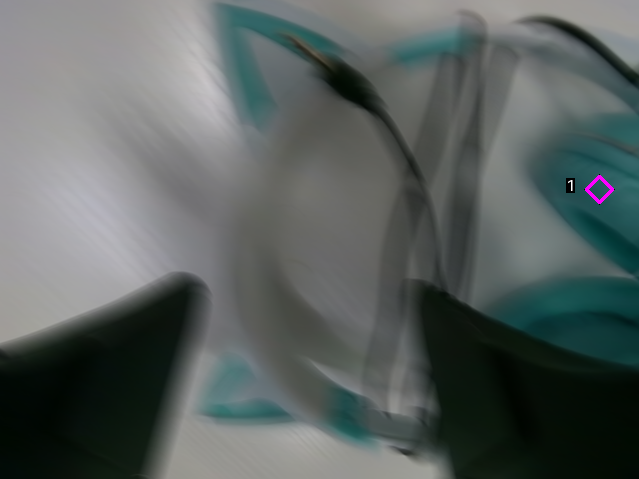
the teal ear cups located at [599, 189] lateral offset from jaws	102 millimeters right
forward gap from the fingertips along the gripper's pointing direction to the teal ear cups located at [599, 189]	18 millimeters
